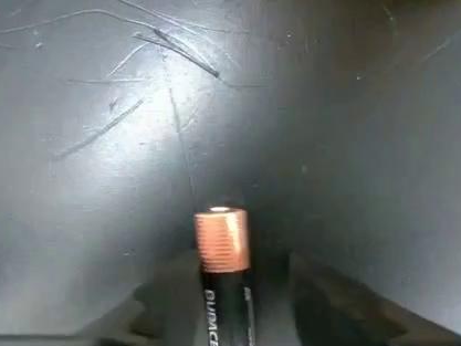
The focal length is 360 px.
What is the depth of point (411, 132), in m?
0.091
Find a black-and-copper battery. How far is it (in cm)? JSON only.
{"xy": [220, 222], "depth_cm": 9.3}
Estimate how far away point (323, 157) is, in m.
0.095
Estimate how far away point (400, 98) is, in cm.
9.1
